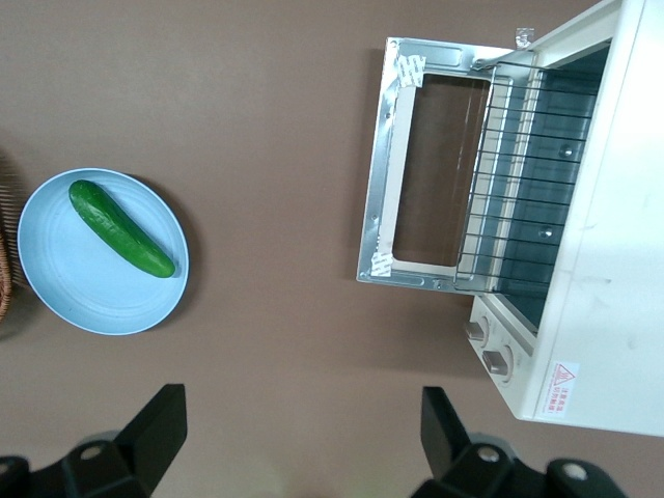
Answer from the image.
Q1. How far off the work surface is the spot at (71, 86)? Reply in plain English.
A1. Its height is 0 millimeters.

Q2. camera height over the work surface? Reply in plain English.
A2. It's 523 millimeters up.

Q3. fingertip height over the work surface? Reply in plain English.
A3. The drop is 385 millimeters.

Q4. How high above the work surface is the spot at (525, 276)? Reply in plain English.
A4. Its height is 57 millimeters.

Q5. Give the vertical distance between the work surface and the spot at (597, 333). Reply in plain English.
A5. Its height is 208 millimeters.

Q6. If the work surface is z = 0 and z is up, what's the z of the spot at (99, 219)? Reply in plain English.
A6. Its height is 42 millimeters.

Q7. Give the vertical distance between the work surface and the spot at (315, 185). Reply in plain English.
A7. Its height is 0 millimeters.

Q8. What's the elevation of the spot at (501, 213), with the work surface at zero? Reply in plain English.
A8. Its height is 46 millimeters.

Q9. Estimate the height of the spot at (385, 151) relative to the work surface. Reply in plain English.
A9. It's 35 millimeters up.

